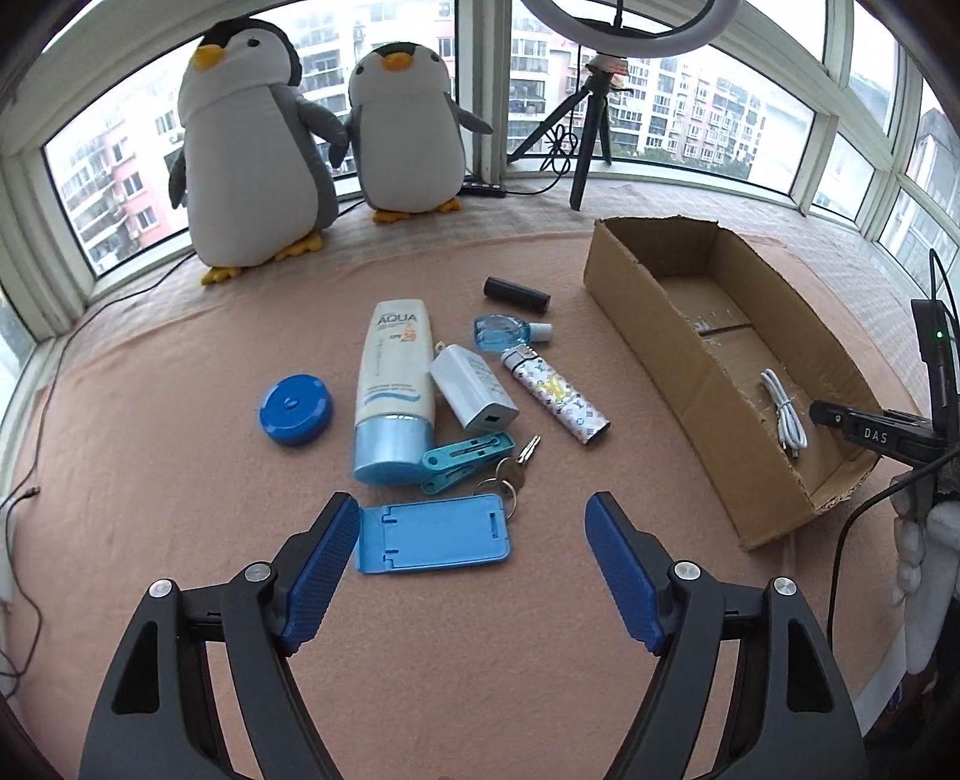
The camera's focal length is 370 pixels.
Operator: To push the white charger toward the round blue tape measure, which side of the white charger does my hand go on, right or left, from the camera's view?
Robot: right
Operator: Between saying the round blue tape measure is on the photo's right and saying it is on the photo's left, which is accurate, the second or the first?
Robot: the second
